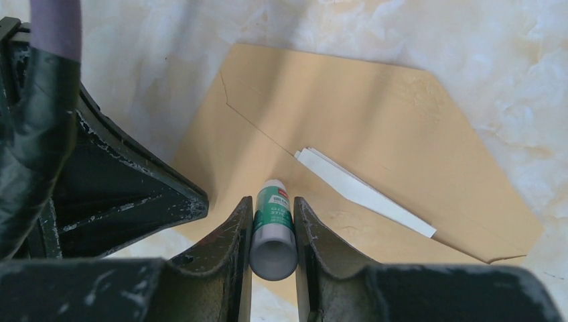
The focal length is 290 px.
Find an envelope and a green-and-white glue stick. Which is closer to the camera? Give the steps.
Envelope: at (291, 100), depth ≈ 18.0 cm
Green-and-white glue stick: at (272, 246), depth ≈ 11.1 cm
Compare the depths: 11.1 < 18.0
Closer to the camera: green-and-white glue stick
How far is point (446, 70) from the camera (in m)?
0.169
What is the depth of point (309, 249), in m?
0.087
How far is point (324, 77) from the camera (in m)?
0.177
